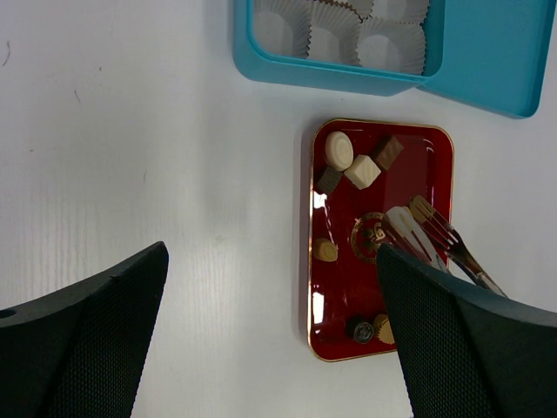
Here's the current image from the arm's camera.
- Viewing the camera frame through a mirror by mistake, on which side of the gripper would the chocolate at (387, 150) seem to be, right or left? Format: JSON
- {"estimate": "left"}
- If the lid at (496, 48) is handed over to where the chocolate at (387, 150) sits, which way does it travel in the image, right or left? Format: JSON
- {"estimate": "left"}
